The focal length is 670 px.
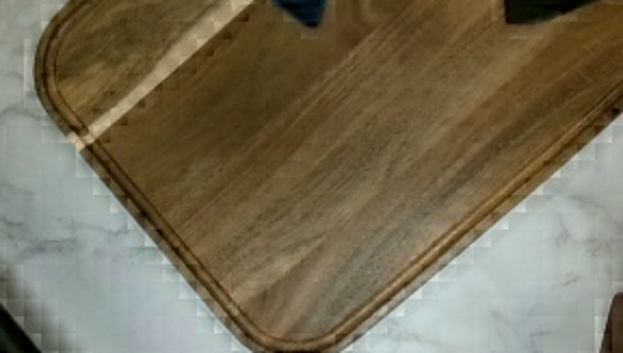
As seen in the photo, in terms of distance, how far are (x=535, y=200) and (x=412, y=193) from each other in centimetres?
8.6

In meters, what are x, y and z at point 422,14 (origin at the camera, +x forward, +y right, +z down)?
(0.465, 0.076, -0.112)

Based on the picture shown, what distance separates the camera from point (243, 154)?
458 millimetres

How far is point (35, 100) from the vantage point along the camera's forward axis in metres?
0.481

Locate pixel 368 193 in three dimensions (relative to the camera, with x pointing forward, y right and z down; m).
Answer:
(0.451, 0.039, 0.012)

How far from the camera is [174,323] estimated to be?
0.461m

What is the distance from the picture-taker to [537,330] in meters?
0.453

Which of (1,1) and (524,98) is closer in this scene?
(524,98)

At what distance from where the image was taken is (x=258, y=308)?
445mm

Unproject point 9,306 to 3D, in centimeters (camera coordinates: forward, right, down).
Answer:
(46.8, -21.5, 9.3)

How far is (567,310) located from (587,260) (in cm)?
3.6

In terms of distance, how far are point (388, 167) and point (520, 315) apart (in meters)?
0.133

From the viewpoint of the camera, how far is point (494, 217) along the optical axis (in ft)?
1.467

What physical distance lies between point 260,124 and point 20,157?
0.178m

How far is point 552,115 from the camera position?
455 mm

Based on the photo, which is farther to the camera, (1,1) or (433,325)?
(1,1)

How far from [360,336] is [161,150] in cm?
18.6

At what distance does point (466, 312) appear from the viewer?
1.495 feet

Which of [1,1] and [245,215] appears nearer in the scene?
[245,215]

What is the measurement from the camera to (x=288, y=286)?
0.446 metres

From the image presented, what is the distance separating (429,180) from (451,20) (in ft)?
0.366
